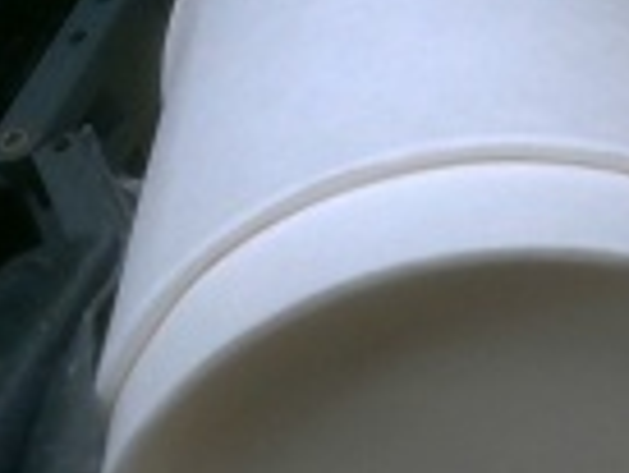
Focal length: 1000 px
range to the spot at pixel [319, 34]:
82 millimeters
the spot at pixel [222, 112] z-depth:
81 millimeters
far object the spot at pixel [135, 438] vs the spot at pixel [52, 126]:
The spot at pixel [52, 126]
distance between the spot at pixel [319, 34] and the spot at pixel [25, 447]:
39 millimeters
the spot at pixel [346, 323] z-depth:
61 millimeters
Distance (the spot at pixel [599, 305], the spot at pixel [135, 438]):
30 millimeters
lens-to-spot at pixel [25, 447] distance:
71 millimeters
